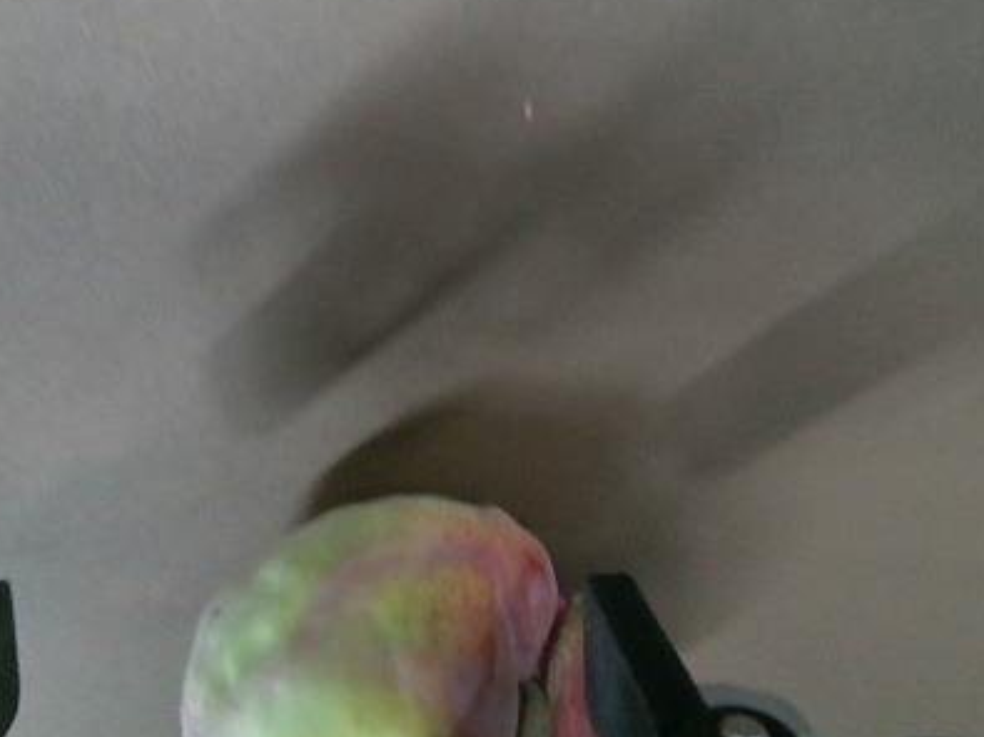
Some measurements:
The depth at the lumpy fruit at x=372, y=675 is 14 cm.
The horizontal offset in the image from the tool tip to the lumpy fruit at x=372, y=675 is 1 cm right.
